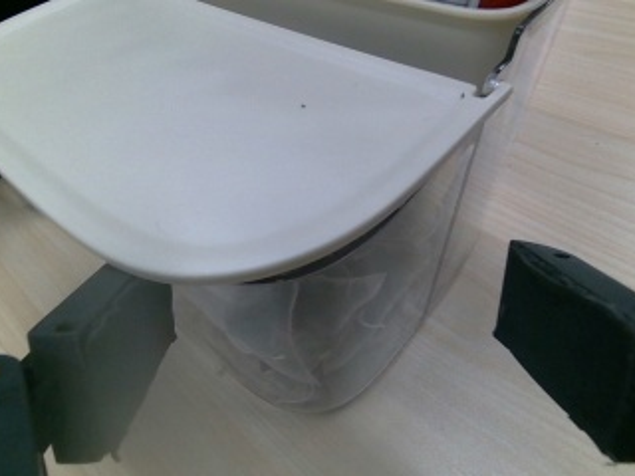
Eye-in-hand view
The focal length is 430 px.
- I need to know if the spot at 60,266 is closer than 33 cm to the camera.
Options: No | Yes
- Yes
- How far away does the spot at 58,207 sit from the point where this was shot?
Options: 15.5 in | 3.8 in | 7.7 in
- 3.8 in
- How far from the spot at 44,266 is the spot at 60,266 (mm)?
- 10 mm.
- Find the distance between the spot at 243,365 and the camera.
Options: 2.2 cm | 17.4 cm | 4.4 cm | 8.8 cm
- 17.4 cm
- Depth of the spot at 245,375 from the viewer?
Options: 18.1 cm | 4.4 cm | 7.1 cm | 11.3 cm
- 18.1 cm
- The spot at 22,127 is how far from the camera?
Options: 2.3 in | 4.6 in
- 4.6 in
